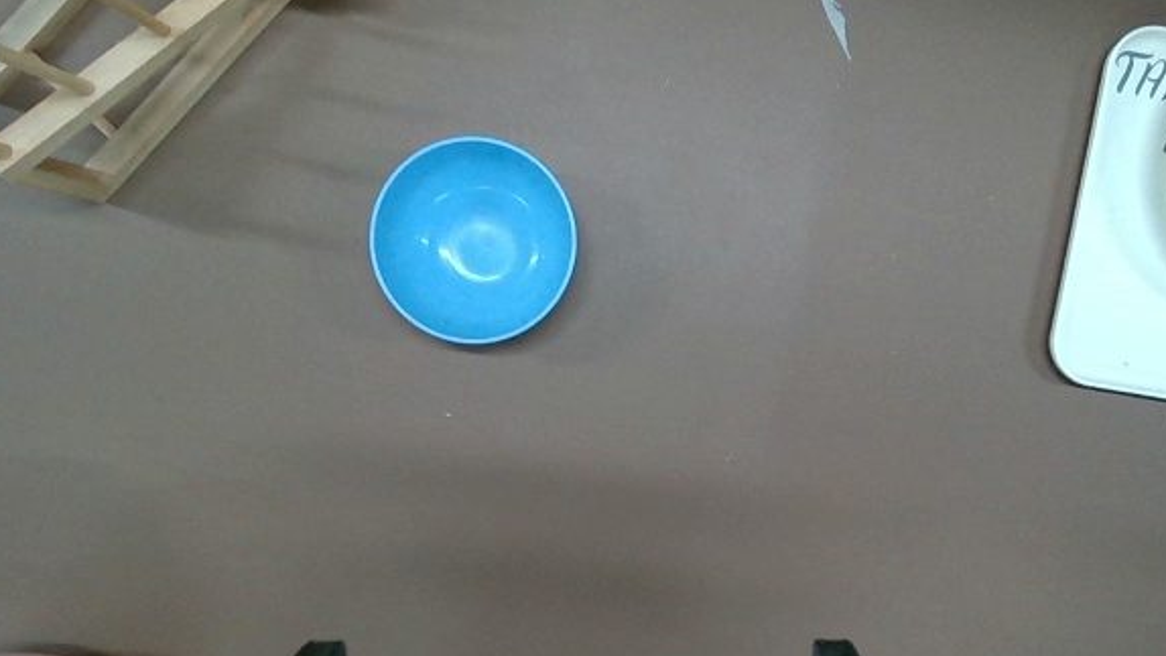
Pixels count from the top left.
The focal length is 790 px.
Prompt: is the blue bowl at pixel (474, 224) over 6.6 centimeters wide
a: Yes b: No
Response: a

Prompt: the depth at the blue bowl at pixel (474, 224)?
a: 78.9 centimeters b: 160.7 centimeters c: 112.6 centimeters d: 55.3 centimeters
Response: d

